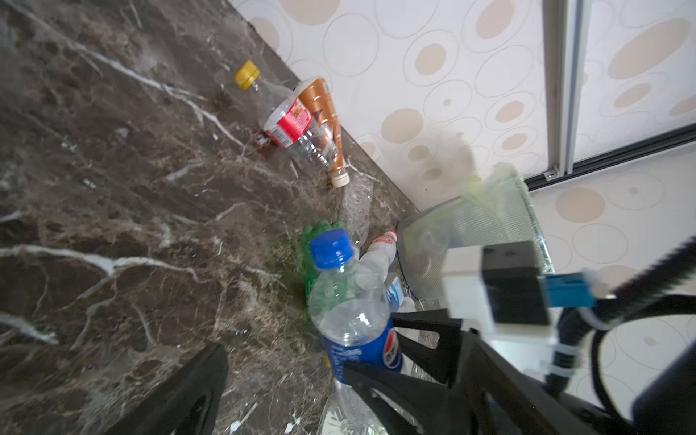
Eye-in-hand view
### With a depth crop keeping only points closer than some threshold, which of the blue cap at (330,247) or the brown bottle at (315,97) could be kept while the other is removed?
the blue cap

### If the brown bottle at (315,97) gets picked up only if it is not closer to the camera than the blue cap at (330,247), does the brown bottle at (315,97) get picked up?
yes

